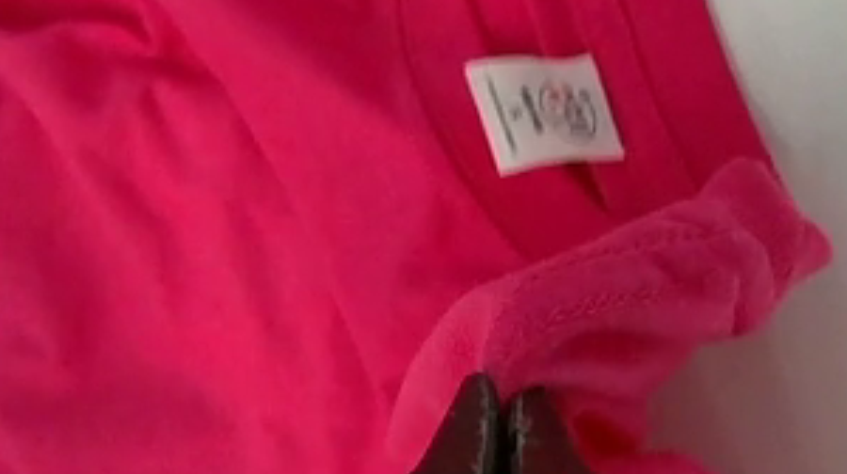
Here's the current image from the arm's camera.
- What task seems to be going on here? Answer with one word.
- Folding
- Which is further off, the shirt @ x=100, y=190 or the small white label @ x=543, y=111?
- the shirt
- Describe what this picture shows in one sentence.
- Dark gripper fingers are at a fold of a bright pink garment with a white label, which lies on a pale surface.
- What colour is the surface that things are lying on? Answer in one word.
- White
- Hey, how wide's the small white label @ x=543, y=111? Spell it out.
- three centimetres
